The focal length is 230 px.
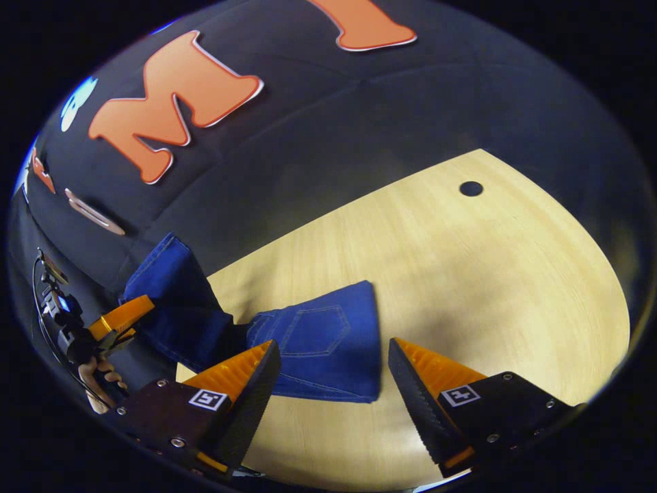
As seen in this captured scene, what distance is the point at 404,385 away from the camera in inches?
3.78

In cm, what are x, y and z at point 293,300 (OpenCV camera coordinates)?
(-7.7, 13.6, 47.2)

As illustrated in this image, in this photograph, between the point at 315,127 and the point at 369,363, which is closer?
the point at 369,363

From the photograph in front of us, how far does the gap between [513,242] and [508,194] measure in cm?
13.8

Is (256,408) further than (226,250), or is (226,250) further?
(226,250)

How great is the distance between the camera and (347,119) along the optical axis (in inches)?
14.72

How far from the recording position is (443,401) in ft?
0.192

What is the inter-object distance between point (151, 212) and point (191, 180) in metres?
0.200

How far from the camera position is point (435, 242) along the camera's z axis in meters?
0.369

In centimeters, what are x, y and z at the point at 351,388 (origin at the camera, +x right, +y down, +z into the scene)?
(3.1, 21.2, 23.1)

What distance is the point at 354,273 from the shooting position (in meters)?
0.427

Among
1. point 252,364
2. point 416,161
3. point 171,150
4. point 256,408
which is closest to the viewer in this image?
point 256,408

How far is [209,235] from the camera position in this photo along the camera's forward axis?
2.004 ft

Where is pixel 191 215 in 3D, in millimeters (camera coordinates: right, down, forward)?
(-384, -102, 526)

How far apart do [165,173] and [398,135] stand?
0.550 metres

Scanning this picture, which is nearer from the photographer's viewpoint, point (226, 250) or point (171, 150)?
point (171, 150)

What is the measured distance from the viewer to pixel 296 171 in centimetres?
47.3

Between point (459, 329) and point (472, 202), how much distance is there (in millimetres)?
287

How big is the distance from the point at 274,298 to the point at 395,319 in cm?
31.0

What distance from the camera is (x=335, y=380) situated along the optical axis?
0.810ft

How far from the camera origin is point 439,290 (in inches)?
12.18

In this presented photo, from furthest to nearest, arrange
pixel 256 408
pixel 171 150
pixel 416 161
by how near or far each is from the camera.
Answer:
pixel 416 161 > pixel 171 150 > pixel 256 408

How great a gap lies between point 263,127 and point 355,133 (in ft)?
0.623
